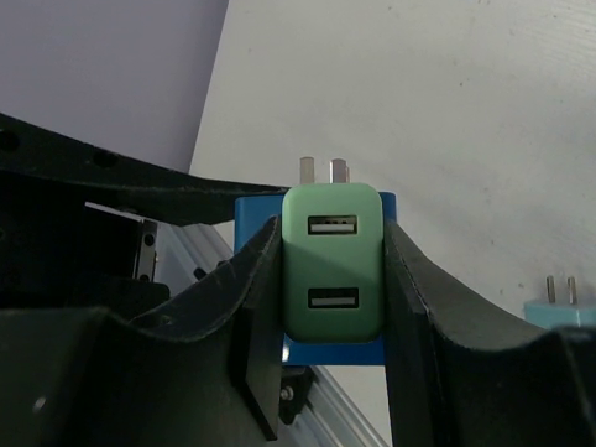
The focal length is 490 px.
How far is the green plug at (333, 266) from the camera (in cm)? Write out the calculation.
True size ~ 4.0 cm
Edge pixels: (333, 183), (333, 342)
Size in the image = 342 - 183 = 159 px
Depth = focal length * true size / size in the image = 490 * 4.0 / 159 = 12.3 cm
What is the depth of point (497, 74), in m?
0.33
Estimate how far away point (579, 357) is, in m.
0.03
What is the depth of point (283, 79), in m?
0.52
